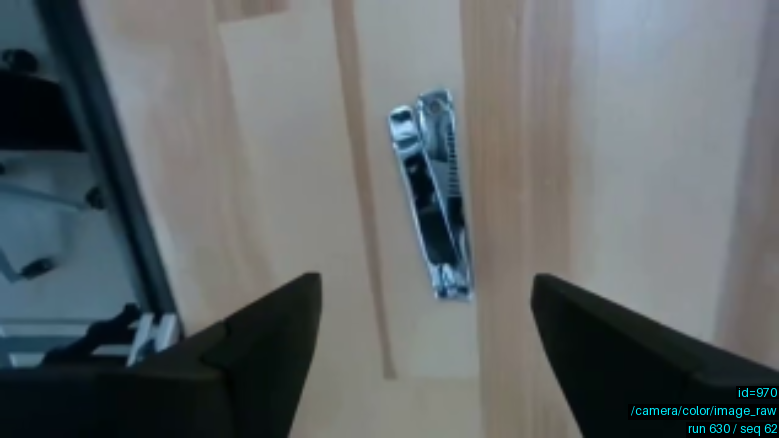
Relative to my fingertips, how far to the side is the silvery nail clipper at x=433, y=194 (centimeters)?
right 0.7 centimetres

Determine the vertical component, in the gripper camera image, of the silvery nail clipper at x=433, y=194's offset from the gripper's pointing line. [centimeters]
up 1.2 centimetres

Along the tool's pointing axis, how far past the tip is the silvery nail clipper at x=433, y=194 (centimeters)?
5.0 centimetres

